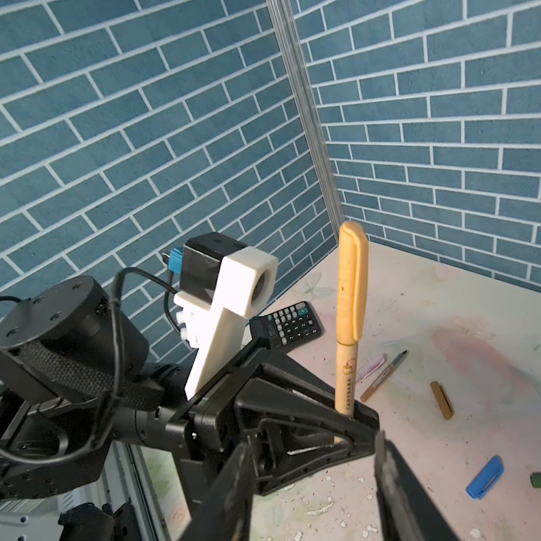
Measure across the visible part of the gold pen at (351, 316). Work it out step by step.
Actual span ≈ 10.1 cm
Opposite edges: (349, 416), (354, 222)
Apparent span = √((354 − 349)² + (416 − 222)²) = 194 px
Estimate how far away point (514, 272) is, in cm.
59.8
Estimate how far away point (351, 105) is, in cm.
65.8
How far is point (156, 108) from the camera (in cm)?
55.7
